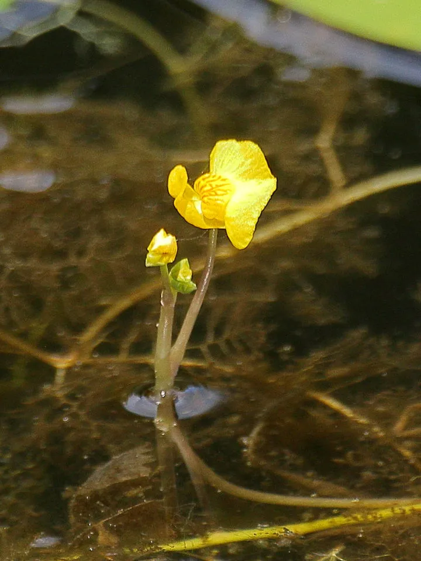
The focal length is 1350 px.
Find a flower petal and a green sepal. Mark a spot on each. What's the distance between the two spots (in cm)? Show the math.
Flower petal: pixel (247, 210), depth ≈ 21.2 cm
Green sepal: pixel (182, 277), depth ≈ 21.8 cm
Difference in the image plane ≈ 1.5 cm
Depth difference = 21.8 − 21.2 = 0.6 cm
Straight-line distance = √(difference in the image plane² + depth difference²) = √(1.5² + 0.6²) = 1.6 cm
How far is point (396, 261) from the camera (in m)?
0.27
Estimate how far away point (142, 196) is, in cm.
28.0
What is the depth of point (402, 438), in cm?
22.3
